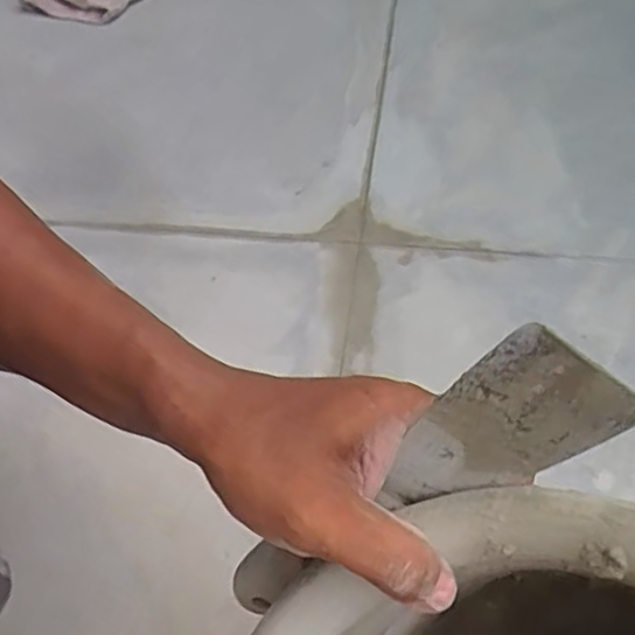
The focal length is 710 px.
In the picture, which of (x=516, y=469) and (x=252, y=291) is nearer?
(x=516, y=469)

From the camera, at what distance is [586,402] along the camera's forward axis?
8.40 inches

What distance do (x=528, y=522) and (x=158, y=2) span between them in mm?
894

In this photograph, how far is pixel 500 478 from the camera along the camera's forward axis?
0.240 m

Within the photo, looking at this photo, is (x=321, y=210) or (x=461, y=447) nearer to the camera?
(x=461, y=447)

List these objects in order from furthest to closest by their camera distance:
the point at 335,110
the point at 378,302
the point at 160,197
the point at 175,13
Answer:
the point at 175,13 → the point at 335,110 → the point at 160,197 → the point at 378,302

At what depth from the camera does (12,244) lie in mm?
307

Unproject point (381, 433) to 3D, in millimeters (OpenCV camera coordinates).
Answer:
(21, 38, 238)

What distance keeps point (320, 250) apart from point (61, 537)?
1.010 feet

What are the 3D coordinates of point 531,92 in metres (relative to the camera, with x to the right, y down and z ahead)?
(0.223, -0.235, 0.748)

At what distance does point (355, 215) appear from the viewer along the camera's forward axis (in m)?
0.646

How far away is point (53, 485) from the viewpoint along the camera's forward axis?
1.617 ft

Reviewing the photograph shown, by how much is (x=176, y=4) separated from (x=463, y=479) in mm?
861

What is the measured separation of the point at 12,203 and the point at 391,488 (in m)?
0.219

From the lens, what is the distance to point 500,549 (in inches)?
9.24

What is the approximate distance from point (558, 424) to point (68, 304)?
0.197m

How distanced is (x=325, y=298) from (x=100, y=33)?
1.669ft

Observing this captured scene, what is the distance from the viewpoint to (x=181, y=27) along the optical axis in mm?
899

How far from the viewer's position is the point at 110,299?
300mm

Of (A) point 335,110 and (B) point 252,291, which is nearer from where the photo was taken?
(B) point 252,291

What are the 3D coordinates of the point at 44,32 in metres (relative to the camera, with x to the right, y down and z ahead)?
(-0.345, -0.362, 0.883)

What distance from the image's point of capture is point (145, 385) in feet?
0.897

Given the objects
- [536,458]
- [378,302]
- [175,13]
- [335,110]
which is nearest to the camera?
[536,458]
